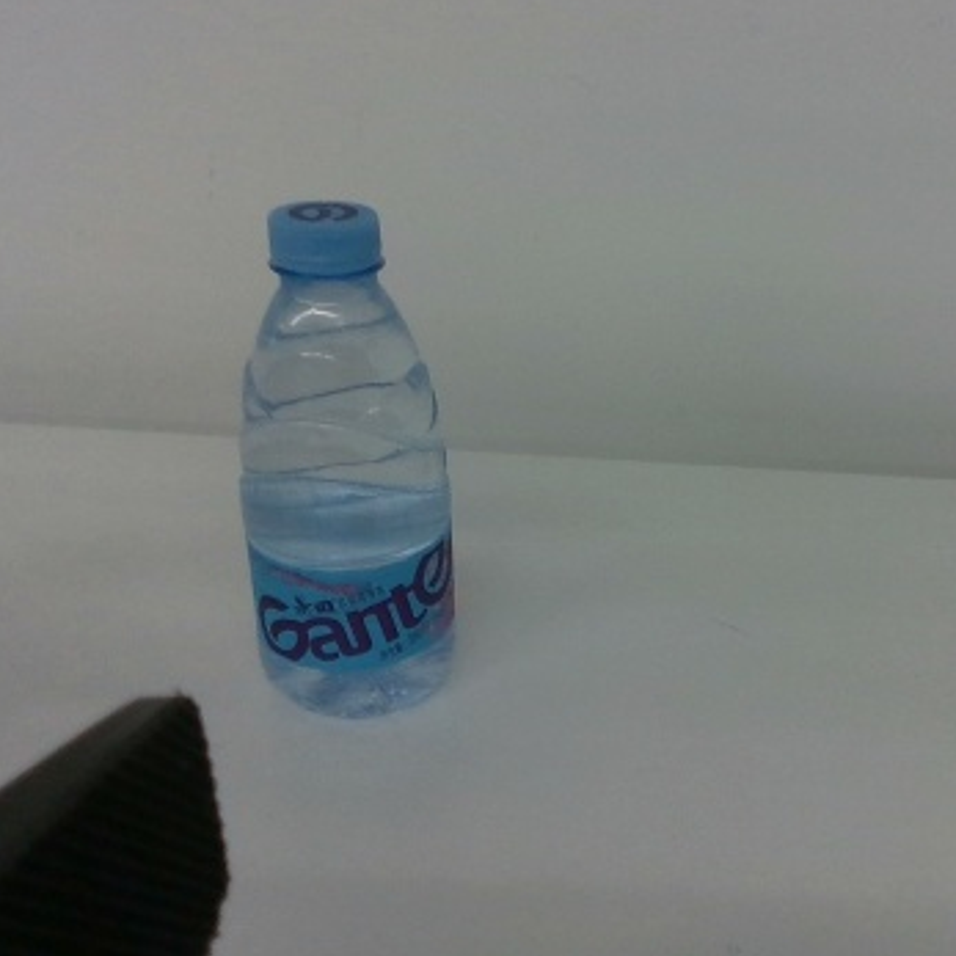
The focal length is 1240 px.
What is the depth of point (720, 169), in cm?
59.3
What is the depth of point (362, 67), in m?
0.579
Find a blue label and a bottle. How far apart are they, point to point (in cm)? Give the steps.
Blue label: at (354, 618), depth: about 40.8 cm
Bottle: at (348, 513), depth: about 39.6 cm
Gap in the image plane: about 3.5 cm
Depth gap = 40.8 - 39.6 = 1.2 cm
Distance = sqrt(gap in the image plane^2 + depth gap^2) = sqrt(3.5^2 + 1.2^2) = 3.7 cm
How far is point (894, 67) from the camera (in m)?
0.569
